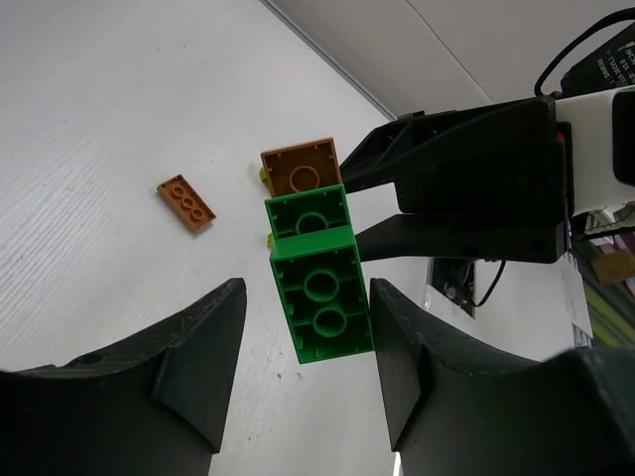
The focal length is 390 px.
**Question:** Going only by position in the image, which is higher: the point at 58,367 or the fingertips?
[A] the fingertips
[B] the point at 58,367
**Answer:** A

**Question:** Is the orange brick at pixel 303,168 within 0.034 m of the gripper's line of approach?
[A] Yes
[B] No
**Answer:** A

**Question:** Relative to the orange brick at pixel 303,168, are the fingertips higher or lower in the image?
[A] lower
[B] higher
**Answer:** A

